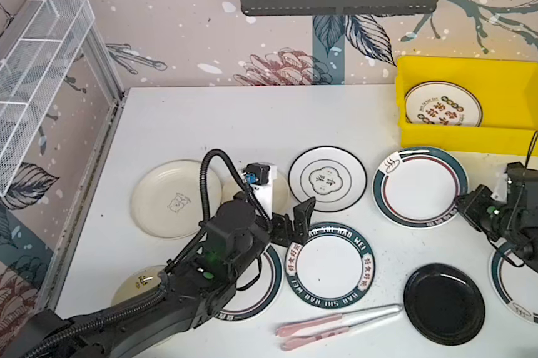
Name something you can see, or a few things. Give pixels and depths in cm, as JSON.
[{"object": "white wire mesh basket", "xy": [15, 87], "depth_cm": 82.2}, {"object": "pink white utensil", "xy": [283, 330], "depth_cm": 82.1}]
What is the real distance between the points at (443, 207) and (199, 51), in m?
0.73
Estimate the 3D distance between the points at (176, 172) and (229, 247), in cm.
44.4
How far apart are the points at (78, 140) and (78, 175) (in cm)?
8.9
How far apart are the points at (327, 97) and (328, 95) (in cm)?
0.8
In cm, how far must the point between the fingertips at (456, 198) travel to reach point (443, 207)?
3.2
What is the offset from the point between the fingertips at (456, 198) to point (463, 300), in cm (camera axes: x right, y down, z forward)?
-0.8, 18.4, -6.9
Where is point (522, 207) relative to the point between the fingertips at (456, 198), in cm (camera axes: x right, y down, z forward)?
3.4, -2.0, -21.9
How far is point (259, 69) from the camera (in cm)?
125.5
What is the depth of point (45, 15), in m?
0.93
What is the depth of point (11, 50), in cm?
81.2
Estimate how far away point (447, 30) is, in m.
1.18
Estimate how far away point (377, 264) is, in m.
0.91
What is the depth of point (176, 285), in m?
0.60
